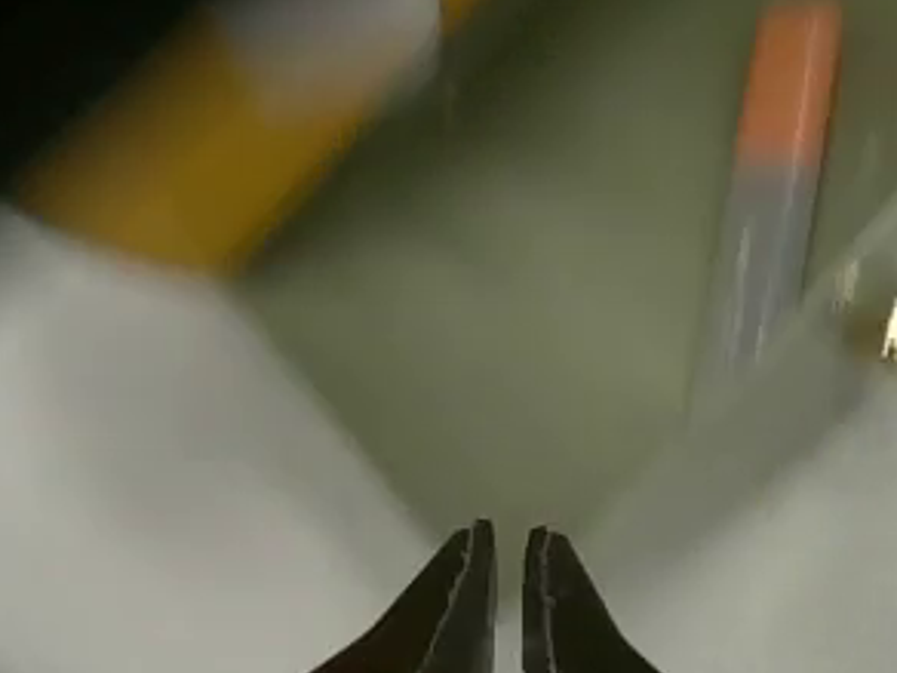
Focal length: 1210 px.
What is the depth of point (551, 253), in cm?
35.9
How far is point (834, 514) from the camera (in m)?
0.33
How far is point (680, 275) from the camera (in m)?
0.34
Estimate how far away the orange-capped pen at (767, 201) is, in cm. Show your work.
Actual size ≈ 2.3 cm
Endpoints: (728, 195), (816, 210)
Size in pixels = √((816 − 728)² + (210 − 195)²) = 89 px
Distance from the camera = focal length × actual size ÷ size in pixels = 1210 × 2.3 ÷ 89 = 31.3 cm
